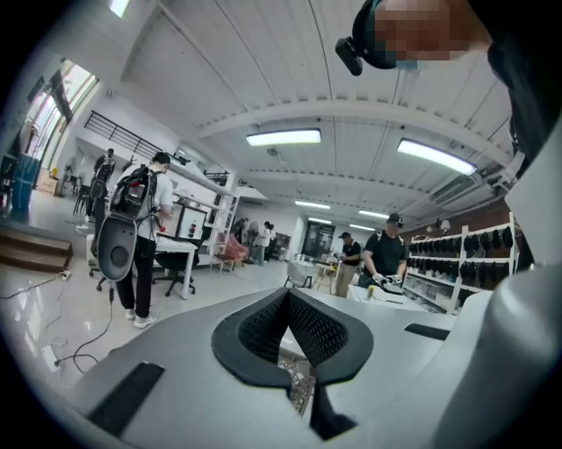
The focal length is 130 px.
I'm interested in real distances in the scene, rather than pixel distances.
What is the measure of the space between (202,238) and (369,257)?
220.3 cm

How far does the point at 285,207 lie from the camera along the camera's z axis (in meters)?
4.979

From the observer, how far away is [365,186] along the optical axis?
2.650 m

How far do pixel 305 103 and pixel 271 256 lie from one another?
4.802 metres

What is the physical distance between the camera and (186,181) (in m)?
5.093

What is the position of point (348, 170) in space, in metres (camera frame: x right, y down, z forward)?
(1.341, -1.113, 2.509)

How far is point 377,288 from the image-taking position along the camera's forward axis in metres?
1.131

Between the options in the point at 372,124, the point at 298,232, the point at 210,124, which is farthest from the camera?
the point at 298,232

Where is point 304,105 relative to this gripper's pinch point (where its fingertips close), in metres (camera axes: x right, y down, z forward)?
(0.237, -1.473, 1.164)

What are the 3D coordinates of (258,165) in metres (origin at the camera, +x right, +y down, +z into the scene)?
(-0.664, -1.546, 3.305)

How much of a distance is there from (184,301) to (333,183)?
3.479 metres

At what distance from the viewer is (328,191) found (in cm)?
377.9

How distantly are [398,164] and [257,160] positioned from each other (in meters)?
2.963

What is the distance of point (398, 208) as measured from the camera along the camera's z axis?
3.328 metres

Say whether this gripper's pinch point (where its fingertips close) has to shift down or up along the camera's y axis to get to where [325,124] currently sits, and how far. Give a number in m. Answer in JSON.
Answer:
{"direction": "up", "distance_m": 1.455}

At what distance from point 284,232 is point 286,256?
3.013ft

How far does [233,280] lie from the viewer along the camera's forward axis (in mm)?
2471

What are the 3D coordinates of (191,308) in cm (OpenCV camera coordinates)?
(-110.8, 102.3, 125.4)

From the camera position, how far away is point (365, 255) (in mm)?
1431

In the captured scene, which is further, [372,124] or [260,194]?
[260,194]

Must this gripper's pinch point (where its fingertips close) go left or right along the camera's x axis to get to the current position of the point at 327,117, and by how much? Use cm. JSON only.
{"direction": "right", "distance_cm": 56.7}

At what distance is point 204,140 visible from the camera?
2341mm

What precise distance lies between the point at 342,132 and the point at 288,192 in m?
3.185

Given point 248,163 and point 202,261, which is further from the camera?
point 248,163

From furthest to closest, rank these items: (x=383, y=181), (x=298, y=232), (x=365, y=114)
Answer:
(x=298, y=232) > (x=383, y=181) > (x=365, y=114)

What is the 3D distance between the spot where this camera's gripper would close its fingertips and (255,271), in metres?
3.602

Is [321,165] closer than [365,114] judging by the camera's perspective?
No
